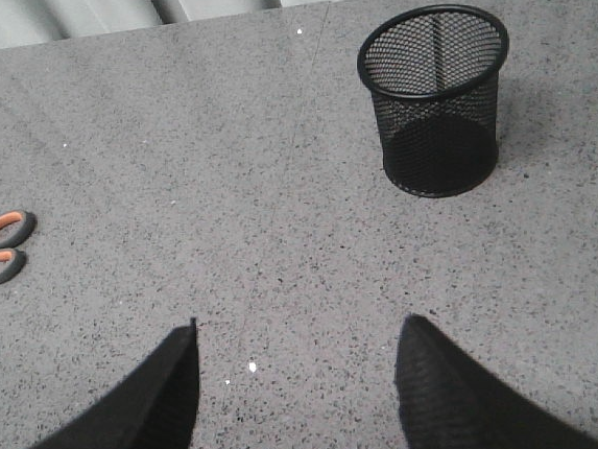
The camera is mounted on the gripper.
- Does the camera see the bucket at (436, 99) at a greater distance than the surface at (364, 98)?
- Nope
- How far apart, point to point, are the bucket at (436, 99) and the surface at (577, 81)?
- 0.174 meters
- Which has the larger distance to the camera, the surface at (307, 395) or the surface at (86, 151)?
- The surface at (86, 151)
